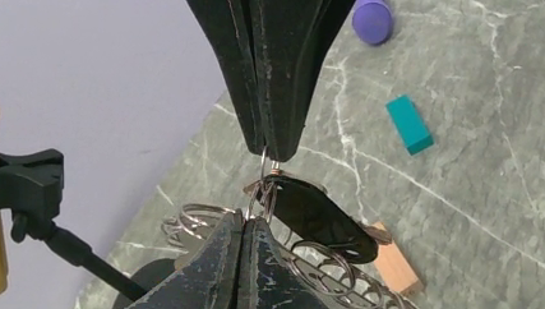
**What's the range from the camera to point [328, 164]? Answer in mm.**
600 millimetres

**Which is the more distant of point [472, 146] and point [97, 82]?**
point [97, 82]

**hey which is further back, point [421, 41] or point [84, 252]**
point [421, 41]

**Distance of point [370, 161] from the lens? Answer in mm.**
568 millimetres

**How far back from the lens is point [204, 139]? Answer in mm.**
774 millimetres

